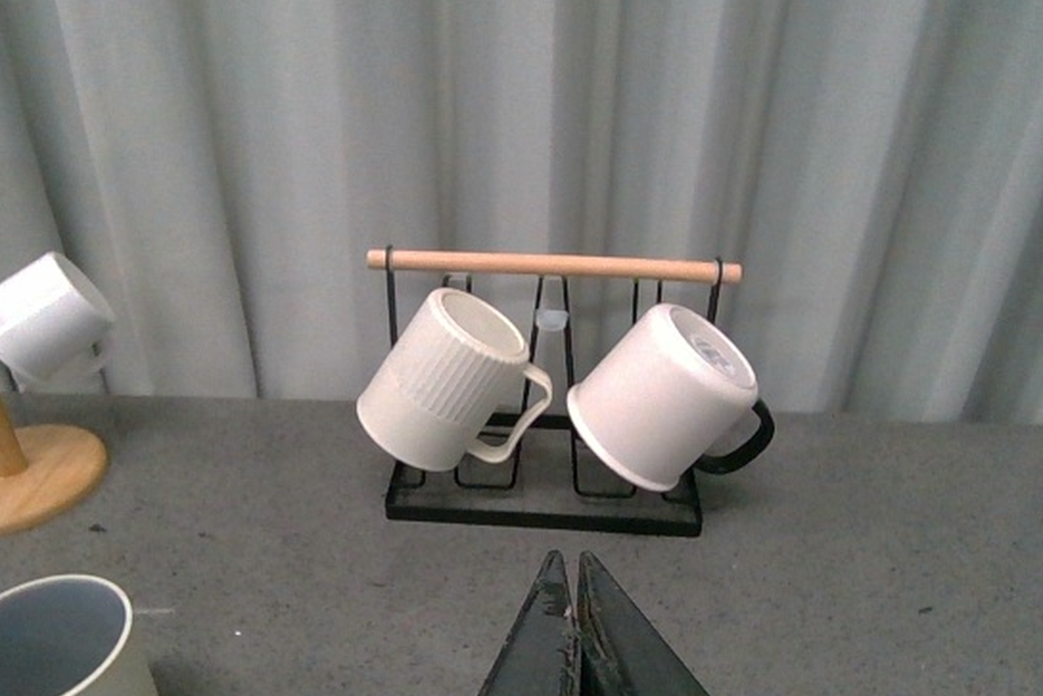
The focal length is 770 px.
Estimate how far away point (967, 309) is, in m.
0.62
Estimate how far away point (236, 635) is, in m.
0.46
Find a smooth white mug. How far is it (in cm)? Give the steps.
Position in the image: (672, 386)
Edge pixels: (615, 470), (737, 348)
Apparent size = √((737 − 615)² + (470 − 348)²) = 173 px
True size ≈ 11.0 cm
Distance = focal length × true size ÷ apparent size = 770 × 11.0 ÷ 173 = 49.0 cm
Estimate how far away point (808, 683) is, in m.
0.42
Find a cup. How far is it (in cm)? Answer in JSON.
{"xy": [37, 683], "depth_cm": 36.0}
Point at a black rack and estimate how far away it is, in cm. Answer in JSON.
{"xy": [574, 491], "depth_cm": 57.0}
